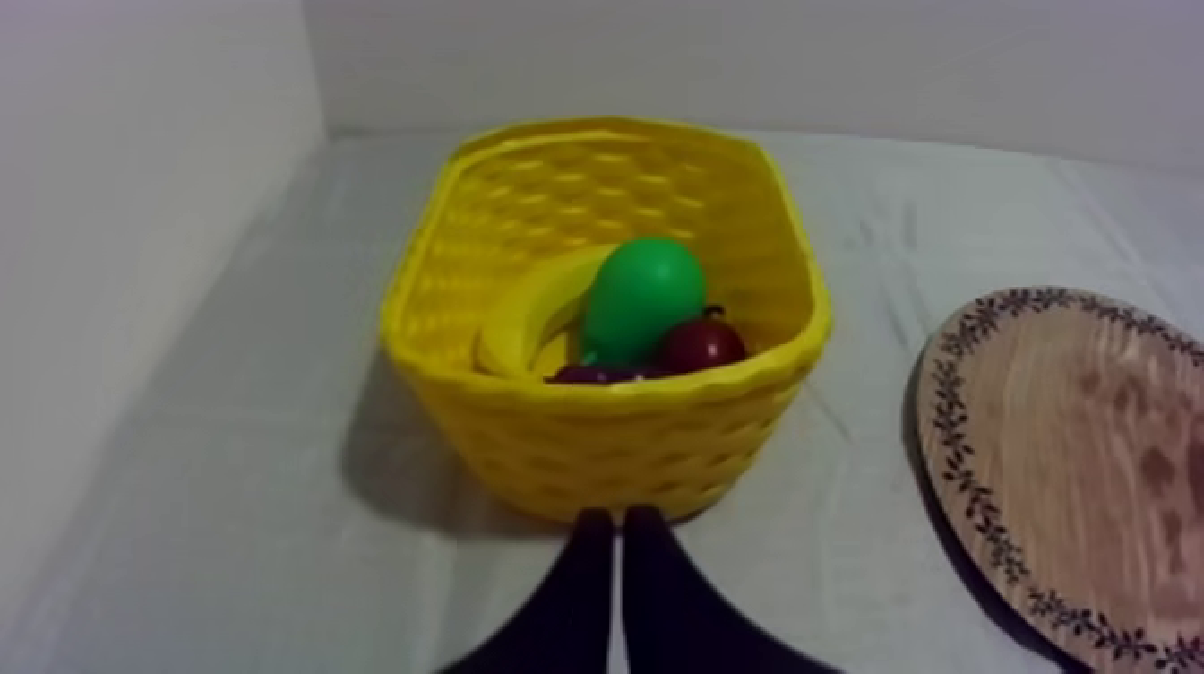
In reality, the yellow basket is 0.178m wide.
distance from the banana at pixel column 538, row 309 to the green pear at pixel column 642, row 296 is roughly 0.070m
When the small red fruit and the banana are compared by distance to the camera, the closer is the small red fruit.
